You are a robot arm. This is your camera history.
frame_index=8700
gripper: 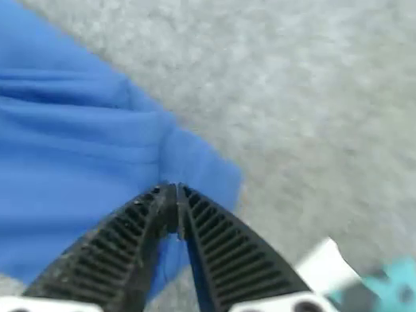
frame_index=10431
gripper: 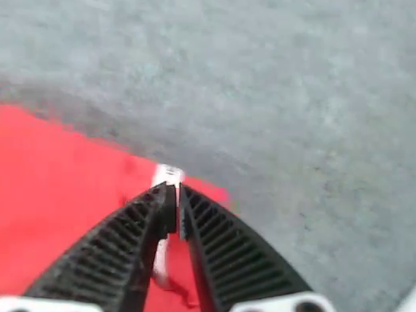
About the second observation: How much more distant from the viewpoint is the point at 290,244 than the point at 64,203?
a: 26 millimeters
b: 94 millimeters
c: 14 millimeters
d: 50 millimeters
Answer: a
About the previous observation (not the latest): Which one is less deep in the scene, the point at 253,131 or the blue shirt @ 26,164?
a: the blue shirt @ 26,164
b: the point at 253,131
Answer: a
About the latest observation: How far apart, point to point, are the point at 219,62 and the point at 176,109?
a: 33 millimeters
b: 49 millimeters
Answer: a
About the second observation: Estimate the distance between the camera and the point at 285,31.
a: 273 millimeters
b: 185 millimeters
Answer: b
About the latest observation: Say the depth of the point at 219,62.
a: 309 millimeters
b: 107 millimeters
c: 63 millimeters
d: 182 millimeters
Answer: d
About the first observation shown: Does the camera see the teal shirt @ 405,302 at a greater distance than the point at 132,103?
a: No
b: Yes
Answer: b
